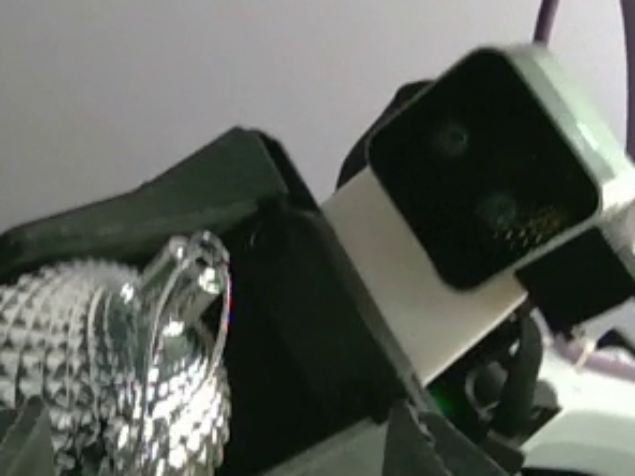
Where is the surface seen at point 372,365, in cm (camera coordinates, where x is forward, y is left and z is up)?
(18.8, -1.1, -2.7)

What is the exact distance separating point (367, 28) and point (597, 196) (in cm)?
60.8

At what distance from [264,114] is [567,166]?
609mm

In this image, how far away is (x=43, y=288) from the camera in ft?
0.414

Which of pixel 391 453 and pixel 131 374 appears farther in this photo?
pixel 131 374

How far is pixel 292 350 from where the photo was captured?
194mm

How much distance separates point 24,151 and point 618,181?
685 millimetres

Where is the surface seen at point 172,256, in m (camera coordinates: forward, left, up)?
(0.126, 0.022, -0.003)

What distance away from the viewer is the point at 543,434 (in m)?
0.403

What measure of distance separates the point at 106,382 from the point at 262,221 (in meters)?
0.083

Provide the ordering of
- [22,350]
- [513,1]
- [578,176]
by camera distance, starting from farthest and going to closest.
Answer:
[513,1] → [578,176] → [22,350]

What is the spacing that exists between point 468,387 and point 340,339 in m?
0.141

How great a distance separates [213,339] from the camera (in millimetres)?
138

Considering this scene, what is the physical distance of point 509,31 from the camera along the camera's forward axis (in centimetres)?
75.0

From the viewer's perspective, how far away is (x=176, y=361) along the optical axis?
4.93 inches

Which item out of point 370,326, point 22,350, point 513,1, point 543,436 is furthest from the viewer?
point 513,1

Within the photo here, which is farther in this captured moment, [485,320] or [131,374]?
[485,320]

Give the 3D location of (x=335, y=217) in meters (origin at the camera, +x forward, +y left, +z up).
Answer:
(0.208, -0.004, 0.005)

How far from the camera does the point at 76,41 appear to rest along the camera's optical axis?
0.751m

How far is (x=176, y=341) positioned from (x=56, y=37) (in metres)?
0.692

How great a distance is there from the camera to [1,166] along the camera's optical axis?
30.27 inches

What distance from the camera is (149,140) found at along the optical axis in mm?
767

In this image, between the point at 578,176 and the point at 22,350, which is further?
the point at 578,176
